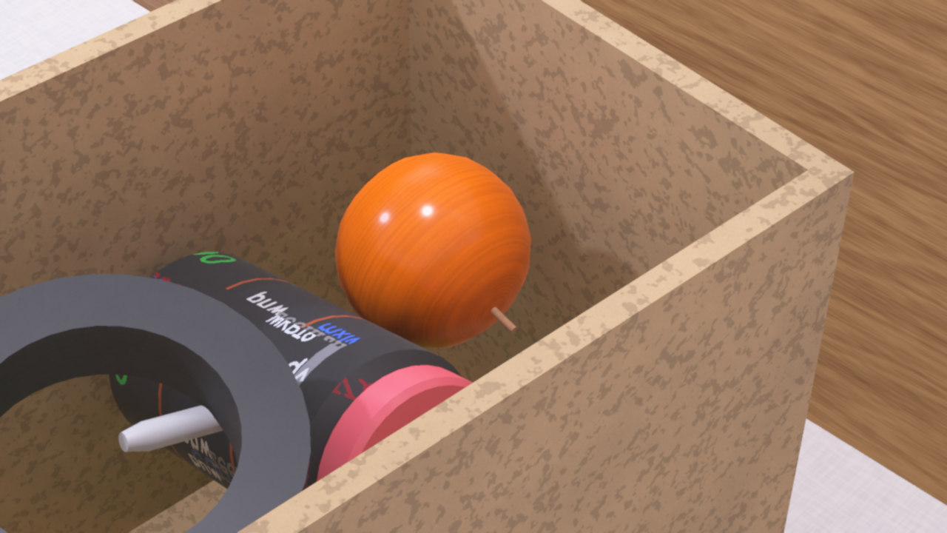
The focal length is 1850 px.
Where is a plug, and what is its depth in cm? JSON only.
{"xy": [169, 429], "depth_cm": 53.5}
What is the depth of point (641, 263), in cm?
62.5
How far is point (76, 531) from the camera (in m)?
0.69
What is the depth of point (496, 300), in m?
0.60
